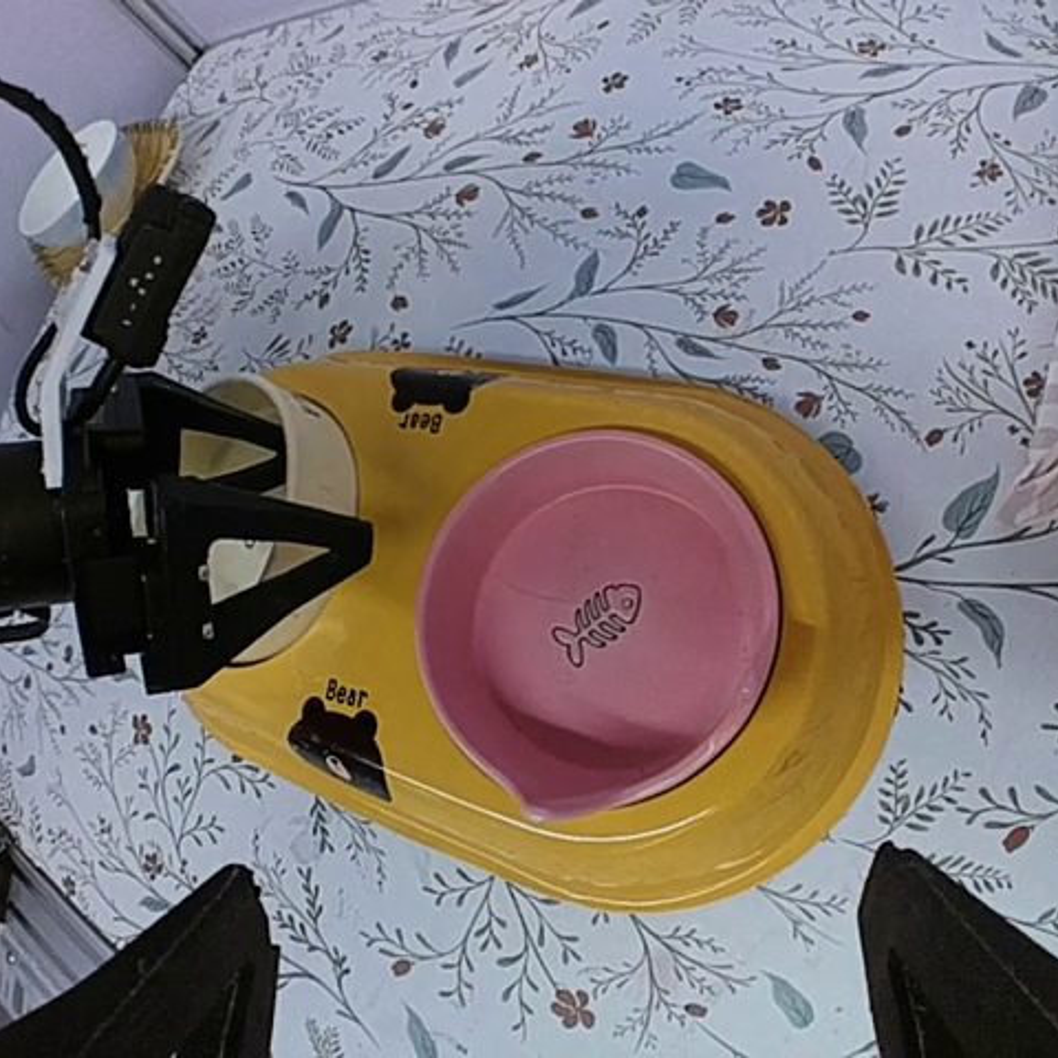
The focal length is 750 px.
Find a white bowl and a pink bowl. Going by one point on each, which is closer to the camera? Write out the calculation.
White bowl: at (54, 219), depth ≈ 46.6 cm
Pink bowl: at (602, 594), depth ≈ 27.5 cm
Depths: 27.5 < 46.6
Closer: pink bowl
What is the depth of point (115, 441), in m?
0.214
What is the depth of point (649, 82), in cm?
36.9
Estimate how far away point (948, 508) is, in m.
0.255
